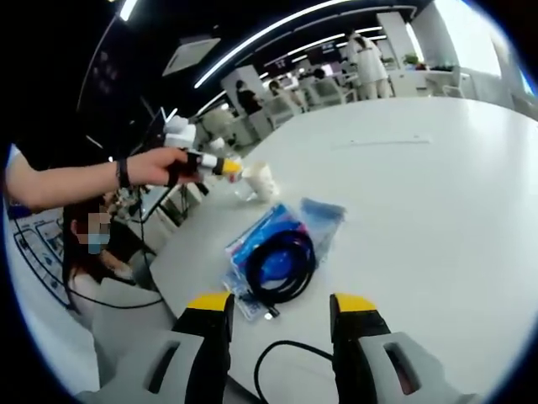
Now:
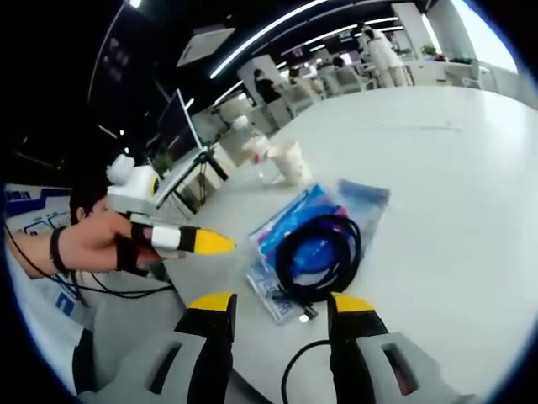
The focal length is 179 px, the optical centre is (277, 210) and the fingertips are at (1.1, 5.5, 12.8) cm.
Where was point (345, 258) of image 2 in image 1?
[303, 267]
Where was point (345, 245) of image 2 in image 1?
[304, 256]
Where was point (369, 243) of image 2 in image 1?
[324, 254]
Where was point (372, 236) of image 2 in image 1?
[328, 248]
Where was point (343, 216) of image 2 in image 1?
[302, 232]
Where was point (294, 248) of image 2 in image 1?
[262, 259]
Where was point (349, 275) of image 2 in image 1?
[304, 281]
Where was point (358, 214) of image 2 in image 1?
[316, 229]
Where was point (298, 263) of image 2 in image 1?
[265, 271]
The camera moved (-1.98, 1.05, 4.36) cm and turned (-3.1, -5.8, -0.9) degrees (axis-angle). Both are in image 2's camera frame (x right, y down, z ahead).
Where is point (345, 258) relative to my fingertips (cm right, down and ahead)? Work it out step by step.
In image 1: (303, 267)
Lens distortion: too large to triangulate
Estimated depth ≈ 17.9 cm
Right of the camera ≈ 7.5 cm
Down from the camera ≈ 5.2 cm
From the fingertips = (right, down, depth) - fingertips = (7.5, 5.2, 17.9) - (1.1, 5.5, 12.8) = (6.4, -0.3, 5.1) cm
Between the fingers? no
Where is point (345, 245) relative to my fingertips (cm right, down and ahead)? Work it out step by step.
In image 1: (304, 256)
Lens distortion: too large to triangulate
Estimated depth ≈ 19.1 cm
Right of the camera ≈ 7.9 cm
Down from the camera ≈ 4.0 cm
From the fingertips = (right, down, depth) - fingertips = (7.9, 4.0, 19.1) - (1.1, 5.5, 12.8) = (6.8, -1.5, 6.3) cm
Between the fingers? no
